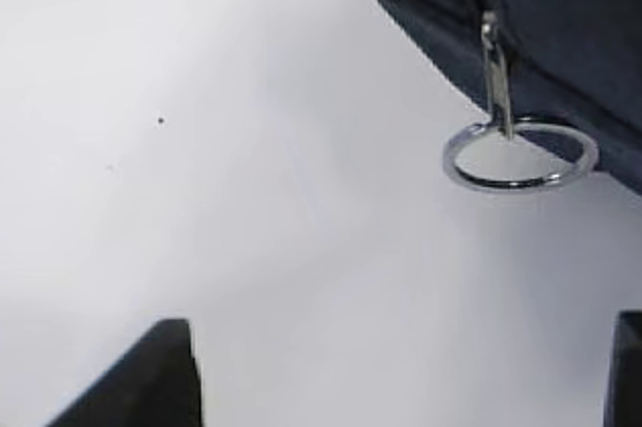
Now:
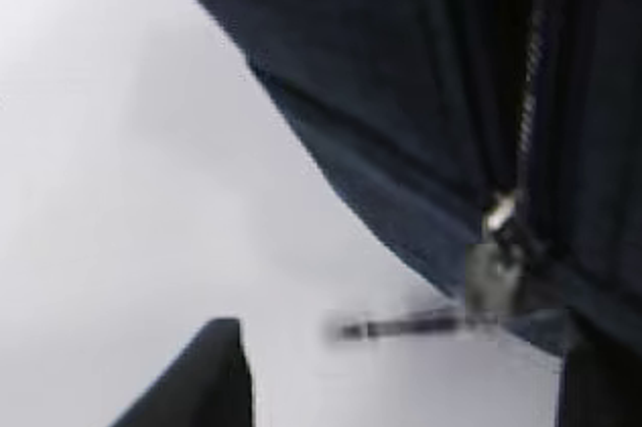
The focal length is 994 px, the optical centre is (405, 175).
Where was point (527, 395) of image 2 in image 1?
[602, 262]
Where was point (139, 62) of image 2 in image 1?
[269, 70]
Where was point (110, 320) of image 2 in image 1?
[272, 266]
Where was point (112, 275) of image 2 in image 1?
[269, 233]
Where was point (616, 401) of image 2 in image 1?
on the gripper
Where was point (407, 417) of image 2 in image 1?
[510, 296]
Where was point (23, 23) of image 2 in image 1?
[177, 58]
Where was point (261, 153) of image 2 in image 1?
[372, 120]
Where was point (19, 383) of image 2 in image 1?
[209, 325]
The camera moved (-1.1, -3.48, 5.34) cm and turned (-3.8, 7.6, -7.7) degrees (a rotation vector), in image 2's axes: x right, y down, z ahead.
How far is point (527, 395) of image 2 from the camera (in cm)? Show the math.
In image 1: (602, 262)
Lens distortion: small
Corrected for the turn = (602, 262) rotated by (3.8, -7.6, 7.7) degrees = (459, 211)
Disparity in y = 211 − 395 = -184 px
Pixels from centre = 211 − 175 = 36 px
Depth = (focal length × move down − pixels from centre × move ahead) / disparity = (994 × (-3.48) − 36 × 5.34) / (-184) = (-3459.12 − 192.24) / (-184) = -3651.36 / (-184) = 19.8 cm
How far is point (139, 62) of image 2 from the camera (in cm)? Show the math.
In image 1: (269, 70)
Lens distortion: small
Corrected for the turn = (269, 70) rotated by (3.8, -7.6, 7.7) degrees = (150, -28)
Disparity in y = -28 − 62 = -90 px
Pixels from centre = -28 − 175 = -203 px
Depth = (focal length × move down − pixels from centre × move ahead) / disparity = (994 × (-3.48) − (-203) × 5.34) / (-90) = (-3459.12 − (-1084.02)) / (-90) = -2375.1 / (-90) = 26.4 cm
